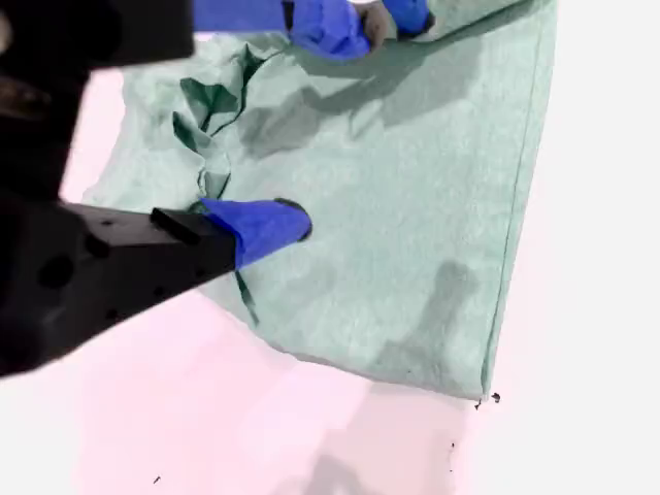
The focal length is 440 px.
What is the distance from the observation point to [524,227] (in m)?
0.150

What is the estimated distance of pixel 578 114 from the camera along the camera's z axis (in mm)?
159

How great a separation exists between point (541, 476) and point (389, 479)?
0.055 meters

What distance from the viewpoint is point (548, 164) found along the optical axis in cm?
15.5

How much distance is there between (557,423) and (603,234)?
2.66 inches

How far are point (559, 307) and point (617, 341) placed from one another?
19 mm

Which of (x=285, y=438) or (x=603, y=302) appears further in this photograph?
(x=285, y=438)

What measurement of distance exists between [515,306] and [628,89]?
8.9cm

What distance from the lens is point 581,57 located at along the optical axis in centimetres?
16.3

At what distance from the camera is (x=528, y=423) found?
0.146 metres

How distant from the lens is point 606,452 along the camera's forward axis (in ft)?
0.437

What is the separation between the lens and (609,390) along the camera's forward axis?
0.136m

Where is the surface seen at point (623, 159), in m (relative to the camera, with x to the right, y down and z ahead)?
(0.089, -0.029, 0.149)

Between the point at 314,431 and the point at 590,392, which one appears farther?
the point at 314,431

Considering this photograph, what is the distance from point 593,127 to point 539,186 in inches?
1.16

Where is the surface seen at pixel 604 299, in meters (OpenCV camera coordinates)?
(0.079, 0.021, 0.143)

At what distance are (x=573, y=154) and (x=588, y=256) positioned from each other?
4.0cm

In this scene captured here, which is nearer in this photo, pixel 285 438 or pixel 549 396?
pixel 549 396

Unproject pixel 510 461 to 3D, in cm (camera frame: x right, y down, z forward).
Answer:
(5.1, 7.9, 14.6)

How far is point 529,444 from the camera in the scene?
14.5cm

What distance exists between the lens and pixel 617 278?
14.2 cm
